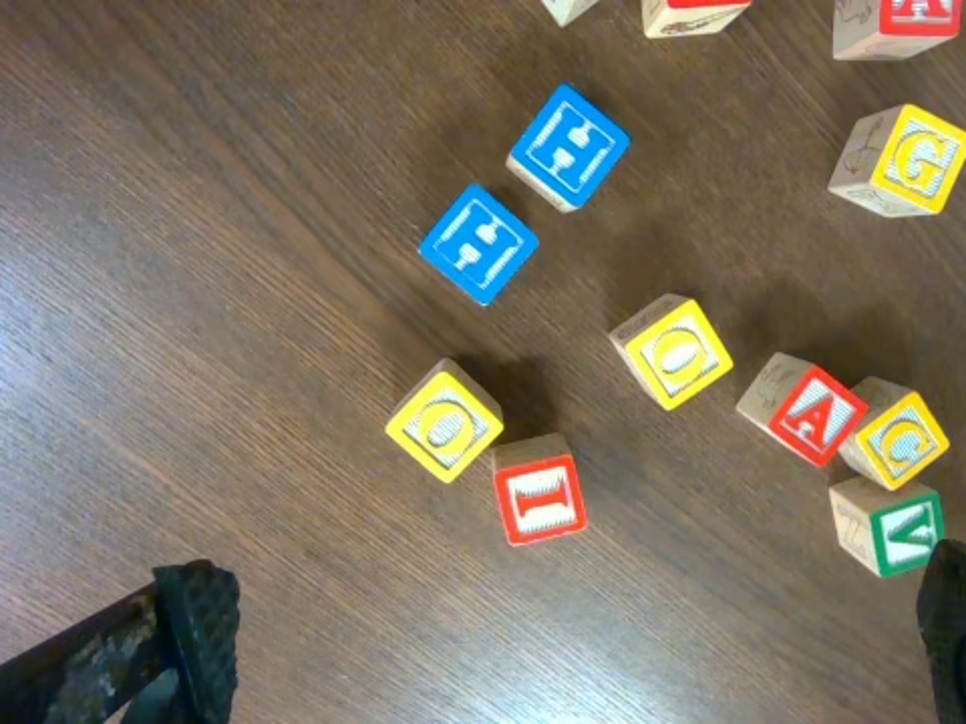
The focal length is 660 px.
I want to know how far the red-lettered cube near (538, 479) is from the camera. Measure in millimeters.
236 millimetres
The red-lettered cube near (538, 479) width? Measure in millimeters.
30 millimetres
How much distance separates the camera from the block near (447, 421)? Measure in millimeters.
229 millimetres
